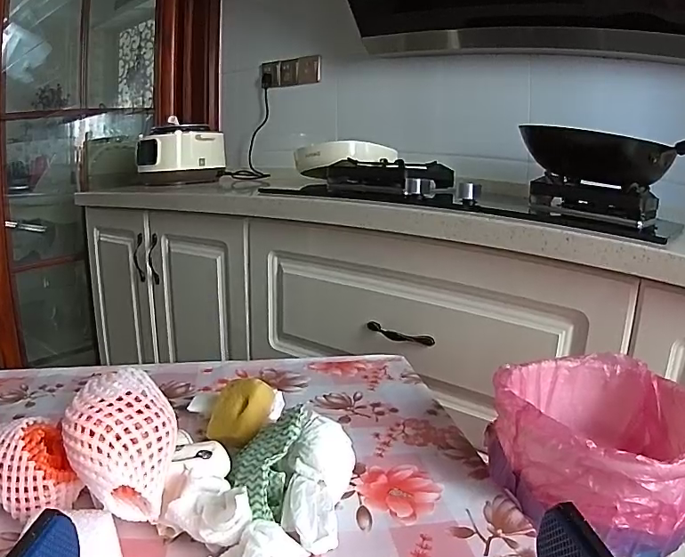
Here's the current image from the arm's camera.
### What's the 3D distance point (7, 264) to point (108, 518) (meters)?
1.488 m.

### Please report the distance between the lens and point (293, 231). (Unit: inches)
40.1 in.

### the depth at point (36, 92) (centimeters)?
152.7 cm.

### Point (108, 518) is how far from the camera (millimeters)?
319 mm.

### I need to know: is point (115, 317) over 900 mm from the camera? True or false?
True.

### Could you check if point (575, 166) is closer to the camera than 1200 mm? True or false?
True.

